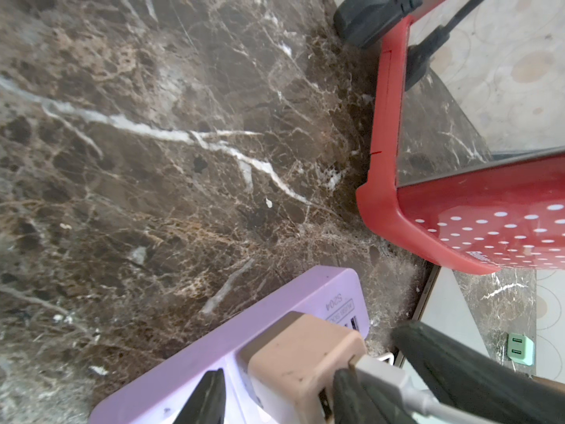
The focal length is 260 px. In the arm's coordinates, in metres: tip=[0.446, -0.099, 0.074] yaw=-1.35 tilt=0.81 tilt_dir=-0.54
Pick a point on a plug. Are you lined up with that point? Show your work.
Plug: pixel (291, 360)
Where the gripper would land if it went straight down: (275, 384)
Error right in the picture ≈ 0.009 m
Error up in the picture ≈ 0.005 m
Picture right, in the arm's axes = (cos(yaw), sin(yaw)) = (cos(-1.35), sin(-1.35)) = (0.219, -0.976)
Picture up, in the arm's axes = (-sin(yaw), cos(yaw)) = (0.976, 0.219)
Move = error right * picture right + error up * picture up = 0.009 * (0.219, -0.976) + 0.005 * (0.976, 0.219) = (0.007, -0.008) m
New position = tip + move = (0.446, -0.099) + (0.007, -0.008) = (0.453, -0.107) m
Distance to move = sqrt(0.007^2 + (-0.008)^2) = 0.011 m
Lined up (within 0.02 m)? 0.011 < 0.02, so yes
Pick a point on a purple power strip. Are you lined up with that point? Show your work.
Purple power strip: pixel (131, 415)
Where the gripper would land if it went straight down: (275, 384)
Error right in the picture ≈ -0.040 m
Error up in the picture ≈ -0.015 m
Picture right, in the arm's axes = (cos(yaw), sin(yaw)) = (cos(-1.35), sin(-1.35)) = (0.219, -0.976)
Picture up, in the arm's axes = (-sin(yaw), cos(yaw)) = (0.976, 0.219)
Move = error right * picture right + error up * picture up = -0.040 * (0.219, -0.976) + (-0.015) * (0.976, 0.219) = (-0.023, 0.036) m
New position = tip + move = (0.446, -0.099) + (-0.023, 0.036) = (0.423, -0.063) m
Distance to move = sqrt((-0.023)^2 + 0.036^2) = 0.043 m
Lined up (within 0.02 m)? 0.043 >= 0.02, so no
